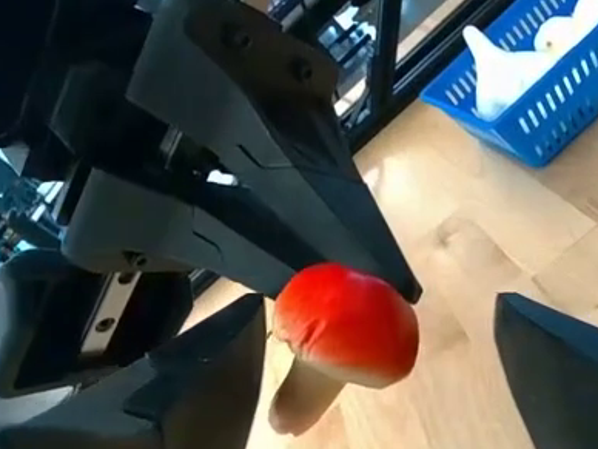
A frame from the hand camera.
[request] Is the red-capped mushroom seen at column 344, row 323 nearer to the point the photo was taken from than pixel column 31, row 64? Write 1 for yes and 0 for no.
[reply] 1
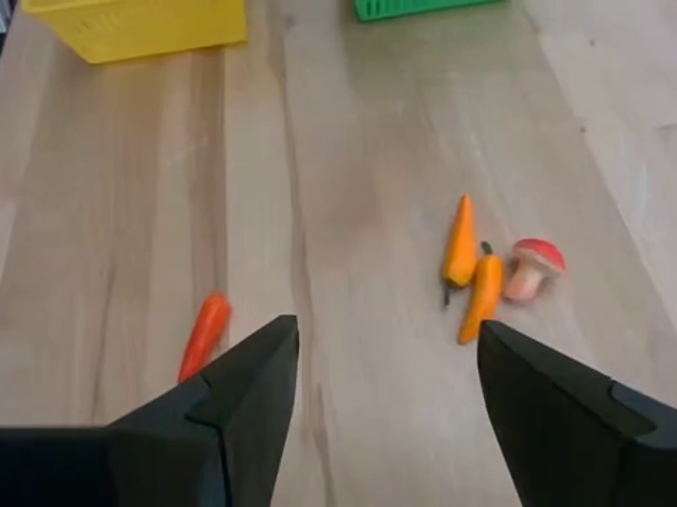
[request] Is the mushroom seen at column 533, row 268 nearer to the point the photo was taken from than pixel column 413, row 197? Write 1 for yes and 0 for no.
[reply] 1
